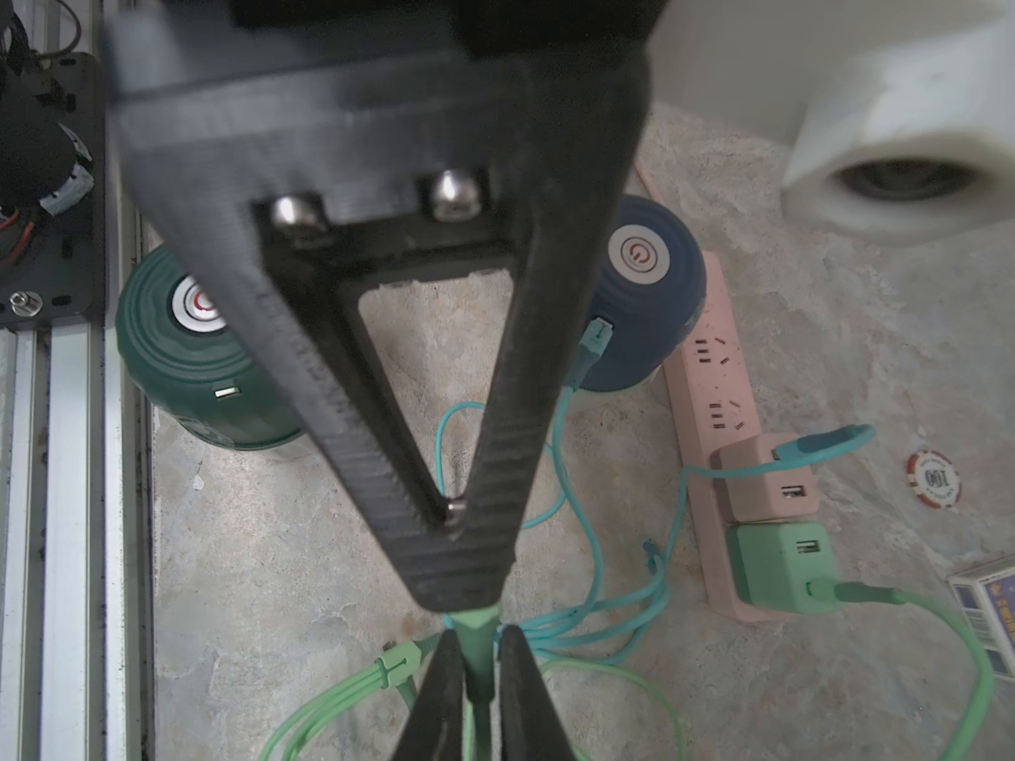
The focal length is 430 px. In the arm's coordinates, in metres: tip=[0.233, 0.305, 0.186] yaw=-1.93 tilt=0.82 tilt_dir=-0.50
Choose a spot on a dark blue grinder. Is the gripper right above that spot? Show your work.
Dark blue grinder: at (648, 297)
Where the gripper would land: (481, 647)
Gap right in the picture ≈ 0.085 m
Gap up in the picture ≈ 0.125 m
Picture right, in the arm's axes = (cos(yaw), sin(yaw)) = (cos(-1.93), sin(-1.93)) = (-0.352, -0.936)
Picture up, in the arm's axes = (-sin(yaw), cos(yaw)) = (0.936, -0.352)
Move = gap right × picture right + gap up × picture up = 0.085 × (-0.352, -0.936) + 0.125 × (0.936, -0.352) = (0.087, -0.124) m
New position = tip + move = (0.233, 0.305) + (0.087, -0.124) = (0.320, 0.181) m
Length of the move = √(0.087² + (-0.124)²) = 0.151 m
Lined up (within 0.02 m)? 0.151 ≥ 0.02, so no
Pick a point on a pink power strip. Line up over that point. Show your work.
Pink power strip: at (712, 395)
Where the gripper would land: (481, 647)
Gap right in the picture ≈ 0.175 m
Gap up in the picture ≈ 0.116 m
Picture right, in the arm's axes = (cos(yaw), sin(yaw)) = (cos(-1.93), sin(-1.93)) = (-0.352, -0.936)
Picture up, in the arm's axes = (-sin(yaw), cos(yaw)) = (0.936, -0.352)
Move = gap right × picture right + gap up × picture up = 0.175 × (-0.352, -0.936) + 0.116 × (0.936, -0.352) = (0.047, -0.205) m
New position = tip + move = (0.233, 0.305) + (0.047, -0.205) = (0.280, 0.100) m
Length of the move = √(0.047² + (-0.205)²) = 0.210 m
Lined up to begin with (within 0.02 m)? 0.210 ≥ 0.02, so no
